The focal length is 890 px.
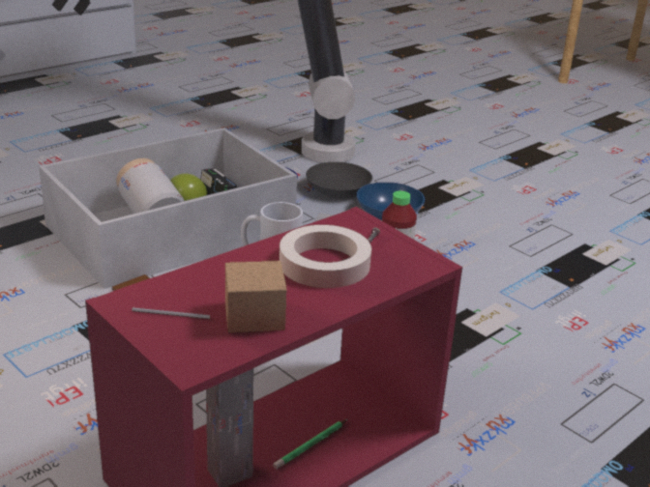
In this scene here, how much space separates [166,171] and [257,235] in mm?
261

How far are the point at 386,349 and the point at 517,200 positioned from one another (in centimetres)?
74.4

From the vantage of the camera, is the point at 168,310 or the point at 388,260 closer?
the point at 168,310

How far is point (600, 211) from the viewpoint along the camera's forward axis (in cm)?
183.3

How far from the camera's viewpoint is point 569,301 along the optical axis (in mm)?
1519

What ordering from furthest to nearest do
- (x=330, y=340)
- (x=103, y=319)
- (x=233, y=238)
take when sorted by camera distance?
(x=233, y=238) → (x=330, y=340) → (x=103, y=319)

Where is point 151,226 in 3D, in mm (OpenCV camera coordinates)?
(-288, -28, 1489)

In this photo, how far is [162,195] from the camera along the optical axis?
159.1 centimetres

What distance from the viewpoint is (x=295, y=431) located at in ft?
3.89

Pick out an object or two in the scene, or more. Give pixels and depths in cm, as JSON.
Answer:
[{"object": "jar", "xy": [146, 186], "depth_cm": 160.3}, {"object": "bowl", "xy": [384, 197], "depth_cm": 180.6}, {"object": "box", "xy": [255, 297], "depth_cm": 92.2}, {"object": "pen", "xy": [309, 444], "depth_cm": 115.3}]

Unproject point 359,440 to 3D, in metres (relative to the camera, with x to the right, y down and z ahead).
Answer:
(0.045, 0.260, 1.175)

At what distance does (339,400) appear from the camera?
4.083 ft

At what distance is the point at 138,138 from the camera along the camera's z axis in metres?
2.04

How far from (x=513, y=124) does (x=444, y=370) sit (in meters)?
1.23

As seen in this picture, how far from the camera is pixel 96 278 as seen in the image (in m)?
1.51

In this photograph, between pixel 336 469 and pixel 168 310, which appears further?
pixel 336 469

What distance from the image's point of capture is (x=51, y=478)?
1108 millimetres

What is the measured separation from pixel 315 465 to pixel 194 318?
0.29 metres
